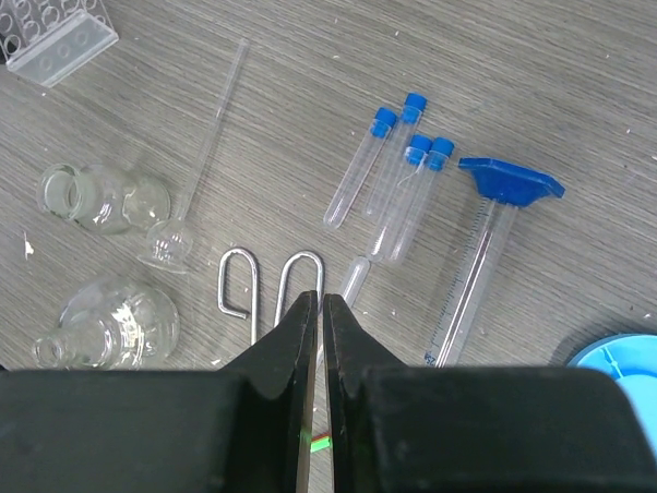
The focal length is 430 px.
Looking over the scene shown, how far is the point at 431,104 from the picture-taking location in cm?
27.6

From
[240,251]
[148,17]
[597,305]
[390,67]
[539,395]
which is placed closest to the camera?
[539,395]

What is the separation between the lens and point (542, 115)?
0.855 feet

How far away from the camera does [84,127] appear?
0.339 meters

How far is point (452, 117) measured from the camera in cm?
27.3

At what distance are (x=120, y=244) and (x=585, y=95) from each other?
1.099ft

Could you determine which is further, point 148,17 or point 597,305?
point 148,17

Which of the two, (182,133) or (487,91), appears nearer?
(487,91)

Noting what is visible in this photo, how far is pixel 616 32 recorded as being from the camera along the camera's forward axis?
0.252 metres

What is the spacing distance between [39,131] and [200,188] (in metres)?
0.157

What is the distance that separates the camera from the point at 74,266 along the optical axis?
33.9cm

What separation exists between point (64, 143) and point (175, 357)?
0.195 m

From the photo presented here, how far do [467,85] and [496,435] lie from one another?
10.88 inches

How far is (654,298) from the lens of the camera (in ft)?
0.805

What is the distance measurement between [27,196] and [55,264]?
0.063 meters

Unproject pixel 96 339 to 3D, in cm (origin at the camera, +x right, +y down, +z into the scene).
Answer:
(-14.1, 5.7, 25.7)

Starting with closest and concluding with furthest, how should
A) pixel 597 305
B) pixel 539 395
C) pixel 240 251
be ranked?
pixel 539 395, pixel 597 305, pixel 240 251

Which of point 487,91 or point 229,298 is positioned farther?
point 229,298

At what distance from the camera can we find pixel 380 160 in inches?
11.10

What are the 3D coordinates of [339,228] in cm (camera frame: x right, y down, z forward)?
(0.8, -1.2, 28.9)

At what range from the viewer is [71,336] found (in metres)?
0.247

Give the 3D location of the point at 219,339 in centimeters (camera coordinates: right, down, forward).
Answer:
(-7.8, 6.7, 30.8)

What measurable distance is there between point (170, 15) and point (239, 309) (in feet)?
0.743
